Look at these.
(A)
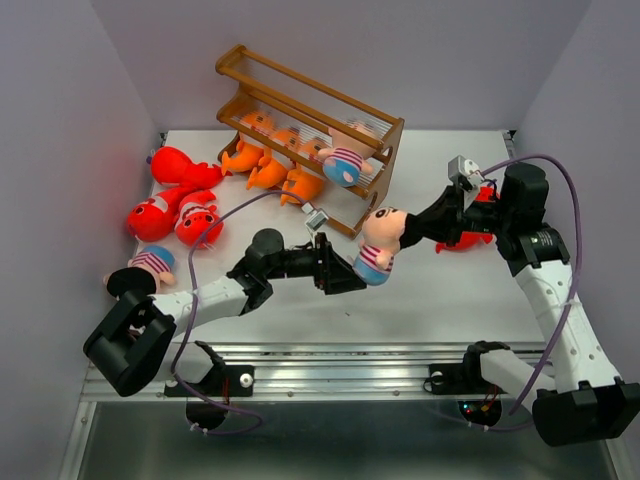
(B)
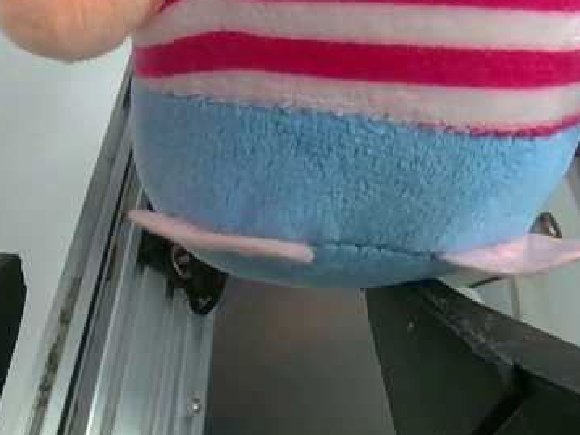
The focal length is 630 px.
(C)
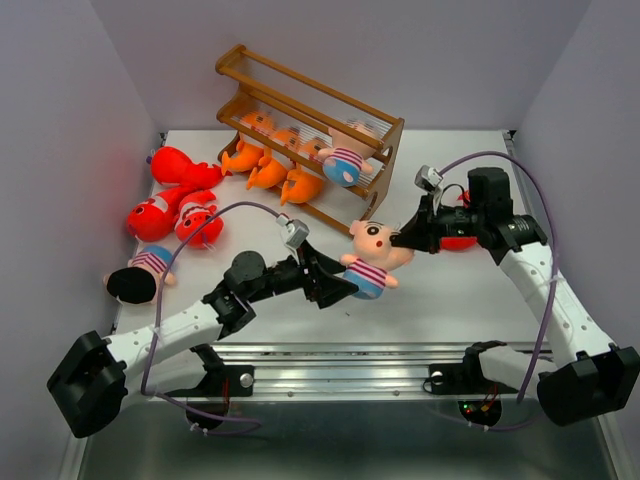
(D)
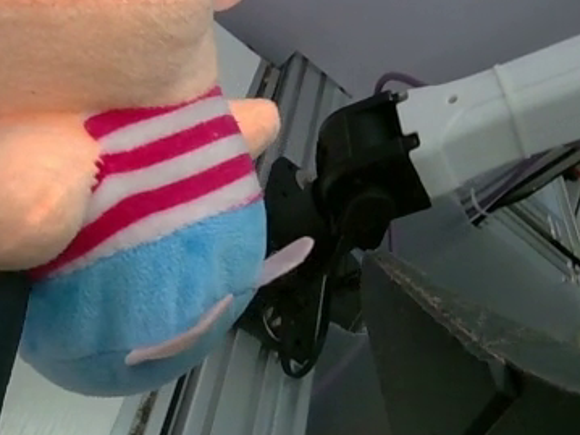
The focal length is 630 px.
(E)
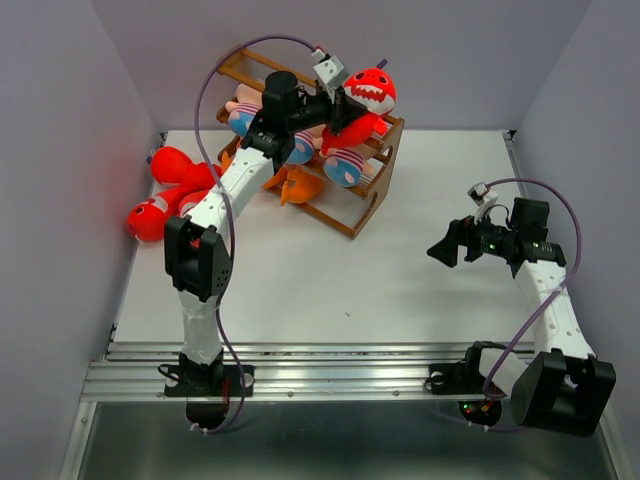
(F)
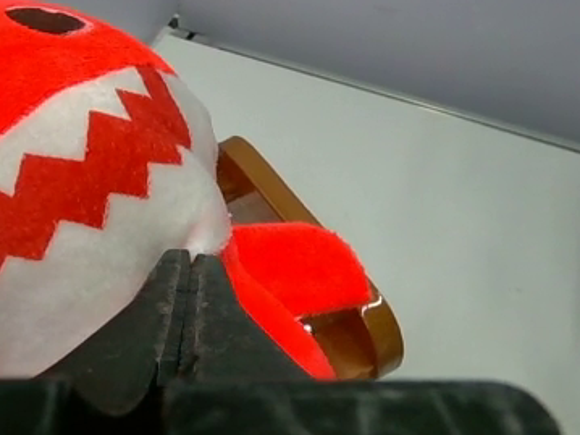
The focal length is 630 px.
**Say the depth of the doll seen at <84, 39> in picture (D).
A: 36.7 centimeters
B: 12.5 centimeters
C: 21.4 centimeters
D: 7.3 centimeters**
B

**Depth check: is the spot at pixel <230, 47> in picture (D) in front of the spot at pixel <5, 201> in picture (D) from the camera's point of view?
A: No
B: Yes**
A

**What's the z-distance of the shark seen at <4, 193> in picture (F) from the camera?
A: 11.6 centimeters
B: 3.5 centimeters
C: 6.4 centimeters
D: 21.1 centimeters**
A

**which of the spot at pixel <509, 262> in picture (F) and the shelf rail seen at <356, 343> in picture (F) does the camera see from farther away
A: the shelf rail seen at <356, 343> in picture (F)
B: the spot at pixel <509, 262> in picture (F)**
B

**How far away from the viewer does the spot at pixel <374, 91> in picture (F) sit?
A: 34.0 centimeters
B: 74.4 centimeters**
B

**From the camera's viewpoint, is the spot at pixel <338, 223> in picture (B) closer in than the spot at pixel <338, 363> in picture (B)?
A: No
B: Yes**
B

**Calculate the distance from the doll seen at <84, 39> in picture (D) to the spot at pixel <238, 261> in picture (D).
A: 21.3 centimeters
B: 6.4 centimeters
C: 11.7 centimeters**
B

